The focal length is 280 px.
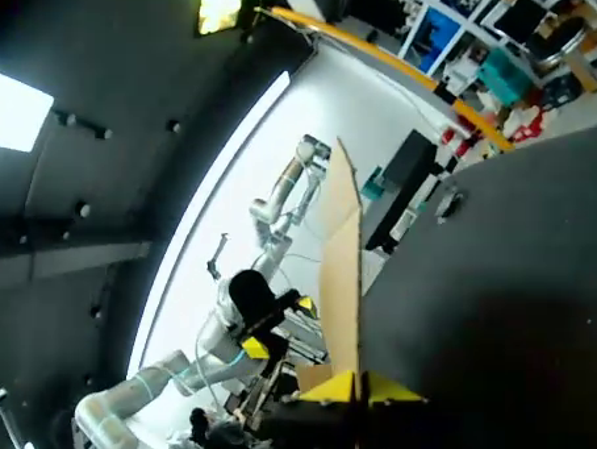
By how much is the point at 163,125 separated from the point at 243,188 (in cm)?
132.0

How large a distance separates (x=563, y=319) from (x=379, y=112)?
139.16 inches

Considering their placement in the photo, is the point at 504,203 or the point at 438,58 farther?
the point at 438,58

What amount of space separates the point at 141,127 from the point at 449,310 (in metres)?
3.19

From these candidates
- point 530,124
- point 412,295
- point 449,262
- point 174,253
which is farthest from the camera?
point 174,253

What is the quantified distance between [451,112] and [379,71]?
1.04 meters

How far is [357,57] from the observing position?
3040 mm

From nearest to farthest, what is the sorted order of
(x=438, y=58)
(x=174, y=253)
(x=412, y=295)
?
(x=412, y=295)
(x=438, y=58)
(x=174, y=253)

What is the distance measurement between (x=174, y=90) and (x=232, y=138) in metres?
0.94

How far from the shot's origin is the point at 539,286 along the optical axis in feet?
0.63

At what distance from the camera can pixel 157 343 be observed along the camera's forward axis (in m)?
3.50

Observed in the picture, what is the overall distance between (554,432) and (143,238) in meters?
3.87

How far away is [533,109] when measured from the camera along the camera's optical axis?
5.072 feet

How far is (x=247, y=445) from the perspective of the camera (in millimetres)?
2026

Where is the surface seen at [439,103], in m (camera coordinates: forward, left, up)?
(2.889, -1.655, 1.593)

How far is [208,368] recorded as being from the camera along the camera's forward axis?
0.56 meters

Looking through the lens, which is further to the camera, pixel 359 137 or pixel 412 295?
pixel 359 137

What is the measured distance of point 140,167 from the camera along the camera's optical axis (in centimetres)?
290.2

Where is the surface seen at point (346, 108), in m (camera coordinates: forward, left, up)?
(3.287, -0.547, 1.500)

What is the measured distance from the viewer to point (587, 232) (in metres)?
0.16

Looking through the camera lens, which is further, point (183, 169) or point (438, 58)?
point (183, 169)

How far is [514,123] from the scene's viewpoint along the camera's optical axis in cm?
175.5

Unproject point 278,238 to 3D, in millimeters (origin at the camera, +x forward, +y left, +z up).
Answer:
(1852, 137, -95)
